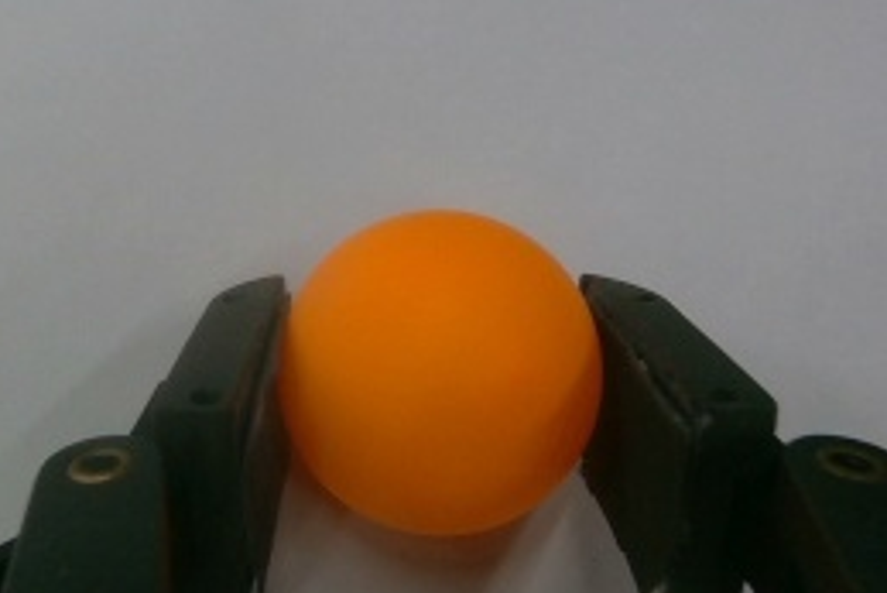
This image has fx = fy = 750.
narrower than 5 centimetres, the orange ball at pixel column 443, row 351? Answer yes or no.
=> yes
